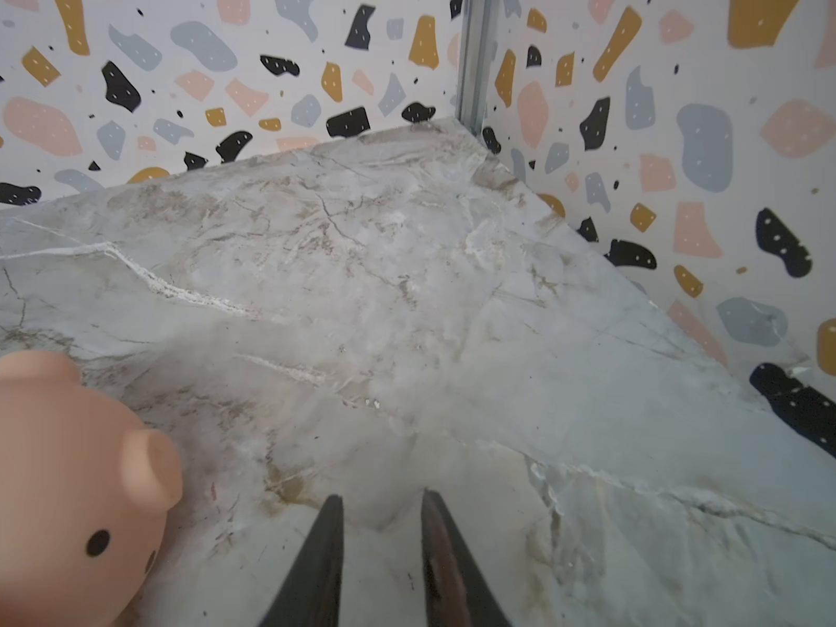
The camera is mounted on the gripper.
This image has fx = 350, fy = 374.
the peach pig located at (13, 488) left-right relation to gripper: Left.
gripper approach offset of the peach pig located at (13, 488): 9 millimeters.
